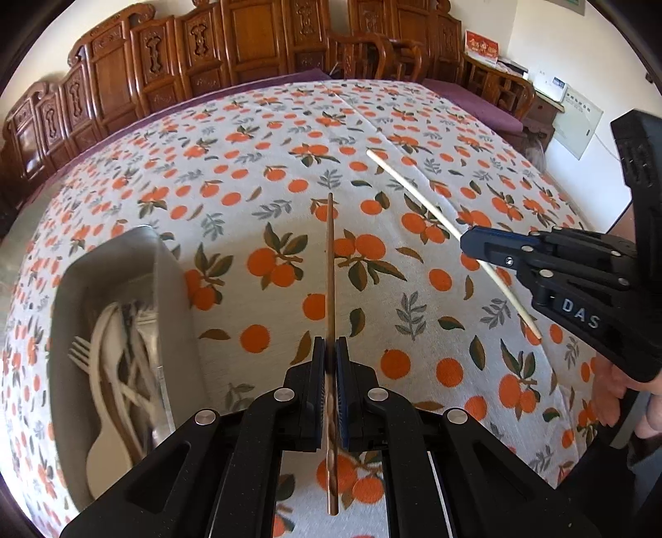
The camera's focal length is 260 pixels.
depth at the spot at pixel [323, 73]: 83.9 cm
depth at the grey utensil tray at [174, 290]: 15.1 cm
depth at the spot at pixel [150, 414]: 12.8 cm
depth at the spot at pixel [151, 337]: 14.2 cm
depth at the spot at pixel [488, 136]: 36.6 cm
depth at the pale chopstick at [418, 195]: 23.6 cm
